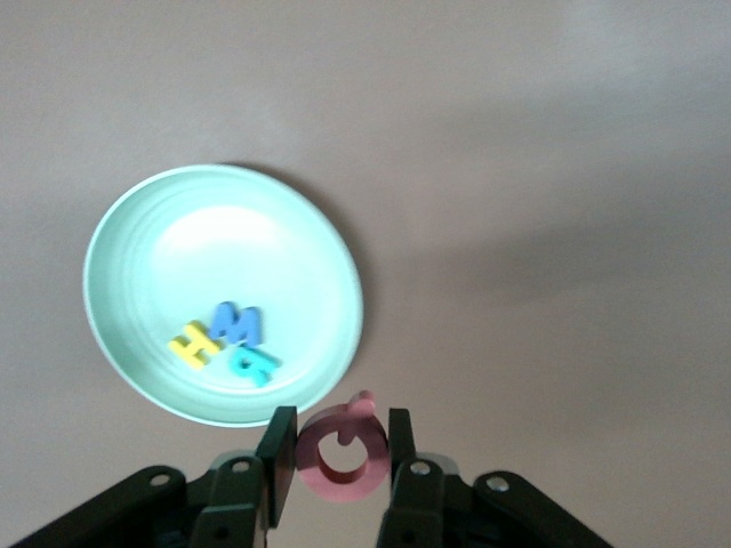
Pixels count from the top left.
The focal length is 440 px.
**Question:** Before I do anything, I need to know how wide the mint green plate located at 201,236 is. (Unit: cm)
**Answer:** I'd estimate 19.9 centimetres.

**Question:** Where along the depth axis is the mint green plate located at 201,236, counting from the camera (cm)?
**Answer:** About 32.4 centimetres from the camera.

